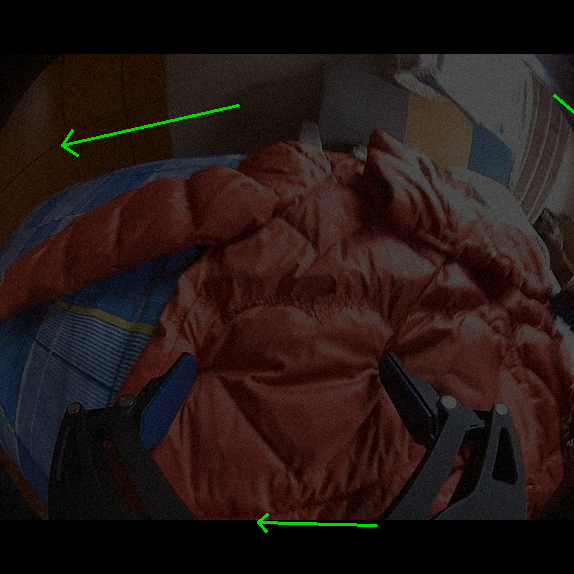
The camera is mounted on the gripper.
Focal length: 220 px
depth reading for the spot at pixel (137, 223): 137 mm.
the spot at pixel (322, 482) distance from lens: 69 mm.
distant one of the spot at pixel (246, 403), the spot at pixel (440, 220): The spot at pixel (440, 220).
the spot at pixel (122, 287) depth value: 142 mm.
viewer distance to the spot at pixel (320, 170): 213 mm.
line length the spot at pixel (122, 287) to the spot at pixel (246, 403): 136 mm.
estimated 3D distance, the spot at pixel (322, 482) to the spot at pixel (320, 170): 261 mm.
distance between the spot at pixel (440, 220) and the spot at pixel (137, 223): 243 mm.
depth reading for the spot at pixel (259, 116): 938 mm.
